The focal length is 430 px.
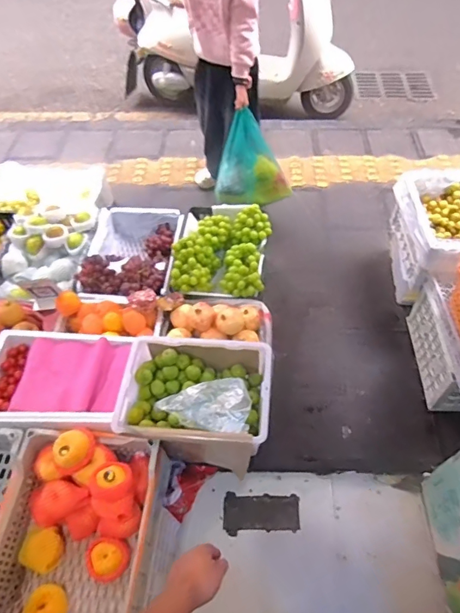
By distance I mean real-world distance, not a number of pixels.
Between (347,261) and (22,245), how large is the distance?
140.5cm

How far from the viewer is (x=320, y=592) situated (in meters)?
1.335

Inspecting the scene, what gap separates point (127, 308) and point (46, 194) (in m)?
1.195

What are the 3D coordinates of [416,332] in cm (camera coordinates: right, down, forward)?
(73.9, 10.2, 167.2)

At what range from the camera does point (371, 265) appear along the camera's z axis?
1983 mm

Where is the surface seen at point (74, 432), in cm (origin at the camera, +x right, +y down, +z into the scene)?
(-40.4, 32.9, 113.1)

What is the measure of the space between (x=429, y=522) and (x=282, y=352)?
0.760 meters

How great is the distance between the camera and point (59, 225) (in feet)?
5.911

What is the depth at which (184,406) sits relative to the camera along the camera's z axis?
1189mm

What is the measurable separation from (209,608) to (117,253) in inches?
54.48

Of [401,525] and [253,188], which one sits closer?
[401,525]

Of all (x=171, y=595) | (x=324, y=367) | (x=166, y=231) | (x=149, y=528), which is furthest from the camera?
(x=166, y=231)

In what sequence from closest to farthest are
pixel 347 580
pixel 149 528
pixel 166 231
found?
pixel 149 528 → pixel 347 580 → pixel 166 231

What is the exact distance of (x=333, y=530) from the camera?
1417 mm

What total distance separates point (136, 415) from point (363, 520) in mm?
855

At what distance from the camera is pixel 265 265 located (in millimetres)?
1912

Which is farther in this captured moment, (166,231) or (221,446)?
(166,231)

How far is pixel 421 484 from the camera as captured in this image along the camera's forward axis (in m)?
1.404

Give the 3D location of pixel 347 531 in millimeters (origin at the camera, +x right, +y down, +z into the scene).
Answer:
(395, 761, 1409)

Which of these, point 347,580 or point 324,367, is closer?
point 347,580

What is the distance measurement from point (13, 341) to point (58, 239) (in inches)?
22.82

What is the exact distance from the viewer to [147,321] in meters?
1.492

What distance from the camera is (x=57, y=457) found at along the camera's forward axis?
1.105m
